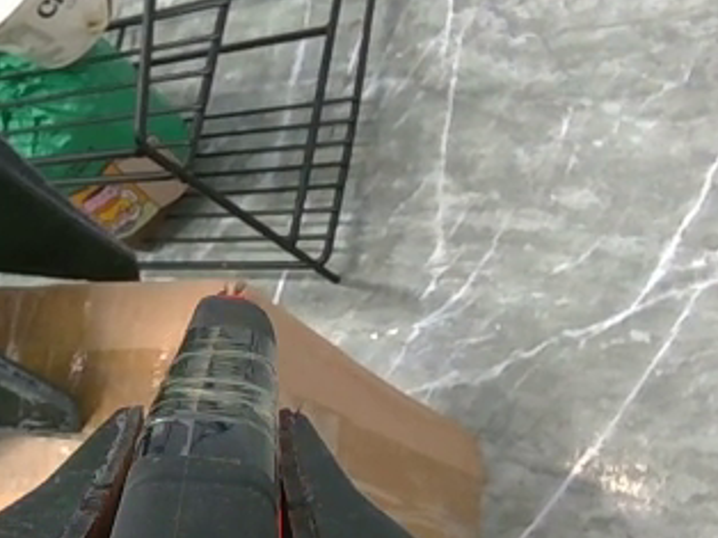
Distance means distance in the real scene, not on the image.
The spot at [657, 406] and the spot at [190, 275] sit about 11.1 inches from each other.
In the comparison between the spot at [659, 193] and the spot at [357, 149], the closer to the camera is the spot at [659, 193].
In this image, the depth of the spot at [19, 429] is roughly 10.4 inches.
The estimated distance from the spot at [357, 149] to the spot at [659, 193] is 6.6 inches.
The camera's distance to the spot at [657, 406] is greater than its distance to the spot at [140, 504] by 12.0 inches.
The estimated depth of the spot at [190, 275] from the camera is 21.9 inches.
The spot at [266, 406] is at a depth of 5.2 inches.
